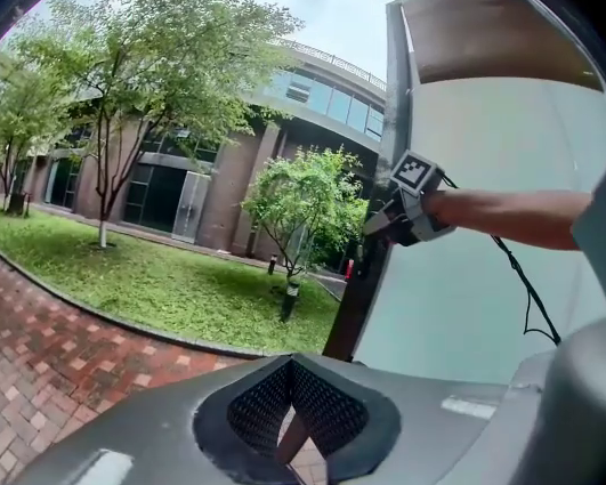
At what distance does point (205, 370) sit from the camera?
3.046 feet

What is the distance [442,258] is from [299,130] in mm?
7226

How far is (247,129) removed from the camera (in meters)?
2.628

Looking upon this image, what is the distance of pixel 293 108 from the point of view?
225.41 inches

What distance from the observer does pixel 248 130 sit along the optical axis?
2.621 meters

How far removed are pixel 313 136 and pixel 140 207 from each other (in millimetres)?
7176

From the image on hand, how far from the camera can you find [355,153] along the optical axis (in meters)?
6.873

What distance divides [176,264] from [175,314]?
1.898 m

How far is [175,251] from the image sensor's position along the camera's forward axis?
145.28 inches

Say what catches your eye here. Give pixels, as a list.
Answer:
- door (463, 312)

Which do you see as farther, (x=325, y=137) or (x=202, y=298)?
(x=325, y=137)

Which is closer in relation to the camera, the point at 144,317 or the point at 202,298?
the point at 144,317

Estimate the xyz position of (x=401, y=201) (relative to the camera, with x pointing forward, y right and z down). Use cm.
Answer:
(29.8, 18.0, -7.7)

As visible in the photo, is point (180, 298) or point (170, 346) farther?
point (180, 298)

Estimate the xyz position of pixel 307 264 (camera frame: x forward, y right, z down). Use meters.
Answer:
(2.998, 0.084, 0.378)

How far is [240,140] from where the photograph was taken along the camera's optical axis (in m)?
5.677

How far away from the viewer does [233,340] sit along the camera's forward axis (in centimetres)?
135.9

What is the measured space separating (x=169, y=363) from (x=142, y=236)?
204.84 inches
